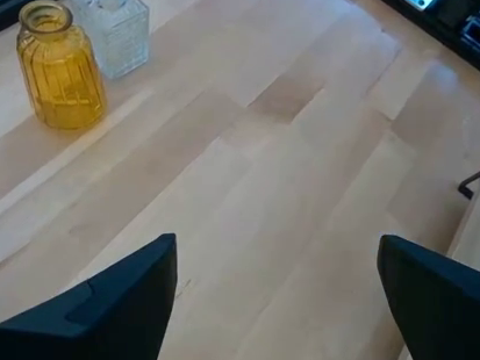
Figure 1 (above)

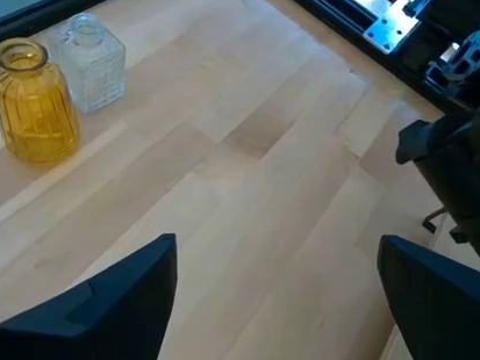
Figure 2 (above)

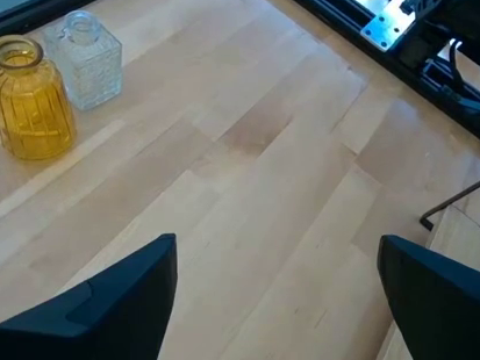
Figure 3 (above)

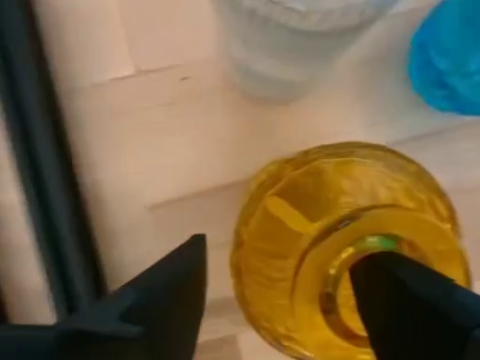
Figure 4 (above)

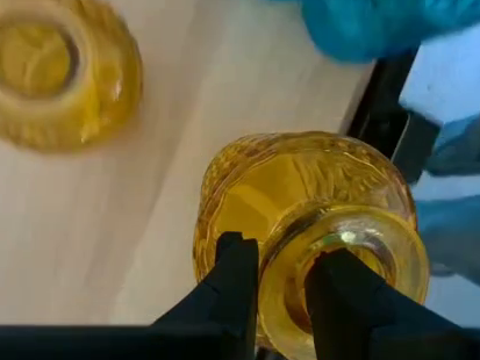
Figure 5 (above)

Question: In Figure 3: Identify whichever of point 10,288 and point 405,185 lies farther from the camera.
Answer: Point 405,185.

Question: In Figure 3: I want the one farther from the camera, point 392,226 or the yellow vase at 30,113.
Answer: Point 392,226.

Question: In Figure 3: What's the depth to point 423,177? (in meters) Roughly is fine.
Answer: 0.50m.

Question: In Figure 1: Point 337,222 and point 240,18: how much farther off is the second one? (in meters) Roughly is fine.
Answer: 0.09m.

